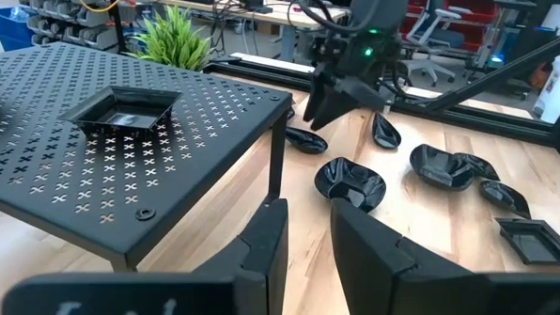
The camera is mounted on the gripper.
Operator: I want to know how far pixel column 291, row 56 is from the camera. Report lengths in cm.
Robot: 230.5cm from the camera.
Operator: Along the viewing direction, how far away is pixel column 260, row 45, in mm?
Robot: I'd estimate 3333mm.
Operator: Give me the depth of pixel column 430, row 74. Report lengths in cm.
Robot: It's roughly 350.2cm from the lens.
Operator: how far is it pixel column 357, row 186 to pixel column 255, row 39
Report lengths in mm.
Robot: Roughly 3220mm.
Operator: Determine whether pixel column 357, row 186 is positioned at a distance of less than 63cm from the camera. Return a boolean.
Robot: True
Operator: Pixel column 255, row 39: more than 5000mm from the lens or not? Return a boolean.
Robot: False
